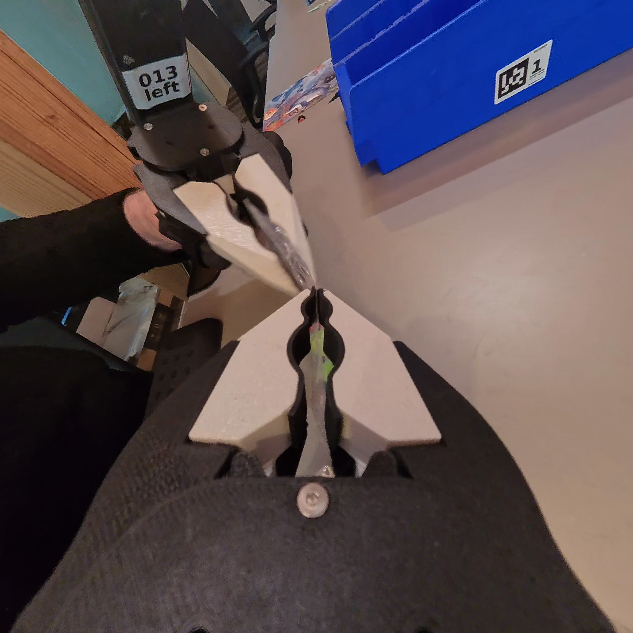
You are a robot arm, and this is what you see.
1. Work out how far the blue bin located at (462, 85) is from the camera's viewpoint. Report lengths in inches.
9.3 inches
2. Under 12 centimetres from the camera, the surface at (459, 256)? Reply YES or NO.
NO
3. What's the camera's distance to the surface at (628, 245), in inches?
7.0 inches
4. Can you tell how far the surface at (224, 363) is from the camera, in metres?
0.085 metres
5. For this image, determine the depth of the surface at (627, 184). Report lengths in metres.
0.191 metres
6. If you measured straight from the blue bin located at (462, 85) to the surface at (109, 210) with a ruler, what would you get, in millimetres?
349 millimetres
